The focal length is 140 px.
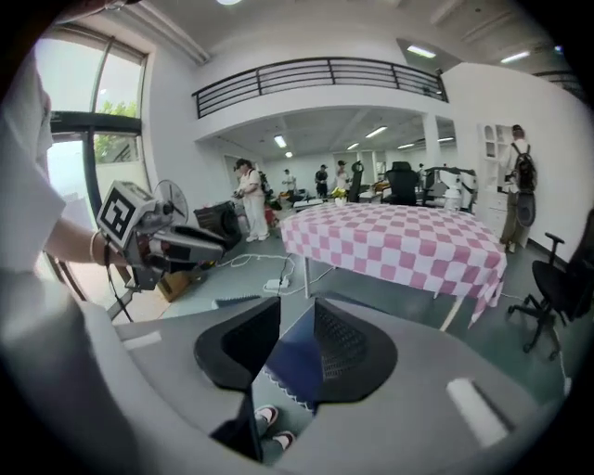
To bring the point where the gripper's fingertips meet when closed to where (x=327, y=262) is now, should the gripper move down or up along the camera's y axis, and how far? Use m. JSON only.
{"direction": "down", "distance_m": 0.124}

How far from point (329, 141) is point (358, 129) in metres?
1.397

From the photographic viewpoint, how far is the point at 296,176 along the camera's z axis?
6.389 metres

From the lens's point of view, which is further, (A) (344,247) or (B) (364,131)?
(B) (364,131)

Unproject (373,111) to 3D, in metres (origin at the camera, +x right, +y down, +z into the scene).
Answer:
(1.882, -2.937, 2.499)

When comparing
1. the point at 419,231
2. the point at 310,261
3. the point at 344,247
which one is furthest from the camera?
the point at 310,261

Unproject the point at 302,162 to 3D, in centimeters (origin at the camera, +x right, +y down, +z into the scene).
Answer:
(28.2, -325.5, 612.1)

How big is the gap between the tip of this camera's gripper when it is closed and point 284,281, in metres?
1.437

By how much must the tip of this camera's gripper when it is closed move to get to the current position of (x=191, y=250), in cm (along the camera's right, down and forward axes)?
(-13.5, -2.8, 5.7)

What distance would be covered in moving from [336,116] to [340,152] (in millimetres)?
3128

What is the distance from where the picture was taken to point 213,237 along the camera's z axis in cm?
21.7

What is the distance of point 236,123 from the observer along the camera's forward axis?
88.84 inches

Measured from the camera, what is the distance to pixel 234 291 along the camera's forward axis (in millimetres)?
1401

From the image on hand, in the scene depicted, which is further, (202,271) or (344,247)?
(202,271)

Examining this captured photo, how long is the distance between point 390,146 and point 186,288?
26.033ft

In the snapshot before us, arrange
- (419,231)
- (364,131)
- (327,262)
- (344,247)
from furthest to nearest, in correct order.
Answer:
(364,131) → (327,262) → (344,247) → (419,231)

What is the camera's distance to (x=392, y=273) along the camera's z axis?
55.4 centimetres

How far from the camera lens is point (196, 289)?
1461mm

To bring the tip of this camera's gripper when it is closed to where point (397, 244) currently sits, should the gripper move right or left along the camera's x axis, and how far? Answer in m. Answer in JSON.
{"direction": "right", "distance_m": 0.421}

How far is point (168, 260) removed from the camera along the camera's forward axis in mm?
149

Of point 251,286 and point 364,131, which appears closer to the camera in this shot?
point 251,286

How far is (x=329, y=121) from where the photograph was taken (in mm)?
3125

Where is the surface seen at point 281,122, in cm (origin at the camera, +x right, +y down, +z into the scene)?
(-34.0, -259.9, 280.8)

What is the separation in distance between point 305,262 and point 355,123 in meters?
4.239

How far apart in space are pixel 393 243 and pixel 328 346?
57.0cm

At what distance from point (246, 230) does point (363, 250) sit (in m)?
2.963

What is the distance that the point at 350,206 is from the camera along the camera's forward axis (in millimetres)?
1054
